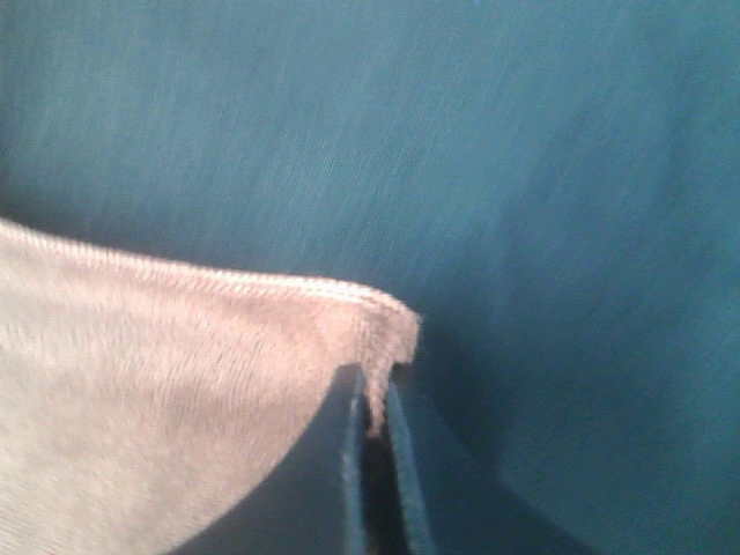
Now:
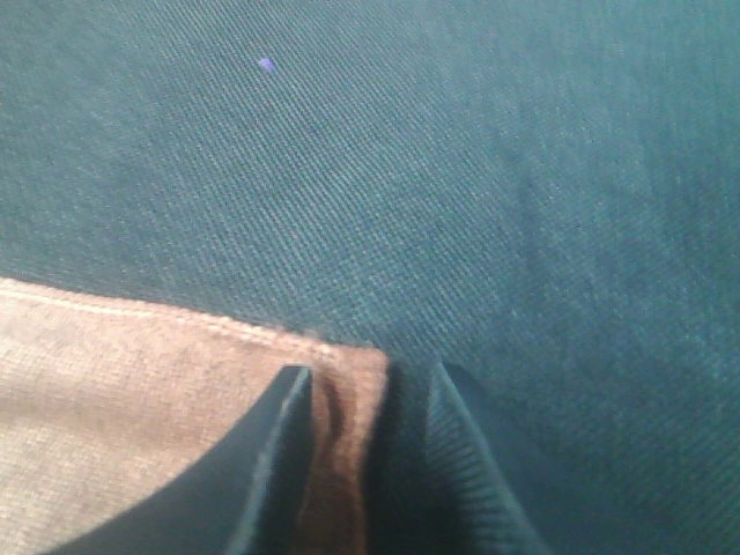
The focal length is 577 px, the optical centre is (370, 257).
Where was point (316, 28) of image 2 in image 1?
out of view
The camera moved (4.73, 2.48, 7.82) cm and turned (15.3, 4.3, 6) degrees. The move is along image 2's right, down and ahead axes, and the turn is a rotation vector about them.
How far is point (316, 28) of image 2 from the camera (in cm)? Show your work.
In image 1: out of view, so can't triangulate
Estimated depth ≈ 18.3 cm
